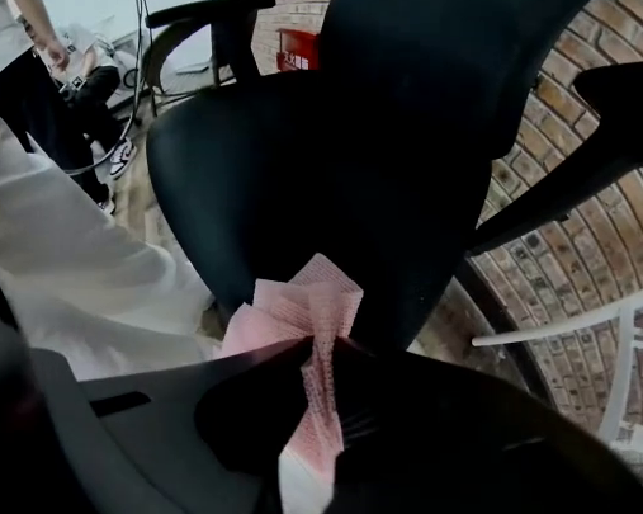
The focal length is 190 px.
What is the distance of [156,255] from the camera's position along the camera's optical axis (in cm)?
36.1

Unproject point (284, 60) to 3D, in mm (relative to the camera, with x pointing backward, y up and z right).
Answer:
(-591, 878, -167)

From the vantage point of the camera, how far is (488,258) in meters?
0.52

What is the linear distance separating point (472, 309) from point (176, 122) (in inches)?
38.02

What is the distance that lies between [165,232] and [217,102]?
680 millimetres

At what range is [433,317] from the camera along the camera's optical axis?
0.59m

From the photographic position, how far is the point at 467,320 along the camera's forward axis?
0.57 m

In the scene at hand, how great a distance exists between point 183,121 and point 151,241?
0.69m

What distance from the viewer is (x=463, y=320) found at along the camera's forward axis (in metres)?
0.57

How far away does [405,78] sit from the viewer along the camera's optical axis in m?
0.28

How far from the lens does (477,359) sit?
52.4 cm

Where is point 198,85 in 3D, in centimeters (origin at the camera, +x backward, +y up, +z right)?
(-51.6, 68.9, -51.3)

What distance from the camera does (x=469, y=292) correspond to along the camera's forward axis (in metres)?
0.59

